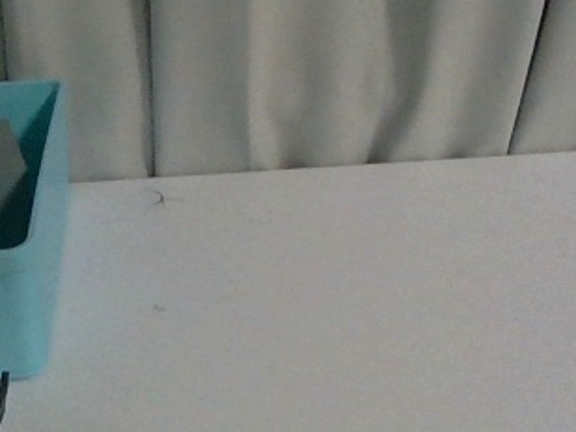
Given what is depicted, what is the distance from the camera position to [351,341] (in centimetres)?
49.0

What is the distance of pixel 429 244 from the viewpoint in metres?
0.581

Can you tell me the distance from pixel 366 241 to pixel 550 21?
0.770 ft

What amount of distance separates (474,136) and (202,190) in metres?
0.247

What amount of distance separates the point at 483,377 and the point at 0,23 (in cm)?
43.0

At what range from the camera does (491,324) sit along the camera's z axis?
0.511m

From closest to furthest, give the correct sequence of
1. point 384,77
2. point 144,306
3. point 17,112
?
point 144,306, point 17,112, point 384,77

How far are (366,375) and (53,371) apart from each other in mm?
193

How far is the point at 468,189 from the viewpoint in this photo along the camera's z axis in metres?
0.650

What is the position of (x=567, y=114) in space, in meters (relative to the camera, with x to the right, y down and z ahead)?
(0.242, -0.089, 0.675)

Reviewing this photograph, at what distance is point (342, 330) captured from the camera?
498 millimetres

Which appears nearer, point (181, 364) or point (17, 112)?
point (181, 364)

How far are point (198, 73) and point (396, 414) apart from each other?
0.985ft

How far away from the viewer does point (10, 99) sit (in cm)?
56.1

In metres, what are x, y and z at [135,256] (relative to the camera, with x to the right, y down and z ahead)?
(-0.115, 0.030, 0.553)

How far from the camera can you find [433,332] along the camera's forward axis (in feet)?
1.643

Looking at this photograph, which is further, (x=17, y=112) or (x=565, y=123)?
(x=565, y=123)

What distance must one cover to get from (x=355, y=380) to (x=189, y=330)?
111 mm

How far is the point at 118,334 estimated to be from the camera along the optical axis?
48.4 centimetres

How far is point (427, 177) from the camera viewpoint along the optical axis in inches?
26.11

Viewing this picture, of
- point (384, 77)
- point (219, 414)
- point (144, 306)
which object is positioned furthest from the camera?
point (384, 77)

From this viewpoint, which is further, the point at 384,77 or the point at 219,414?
the point at 384,77

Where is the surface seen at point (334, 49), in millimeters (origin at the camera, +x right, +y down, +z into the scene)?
(36, -134, 599)
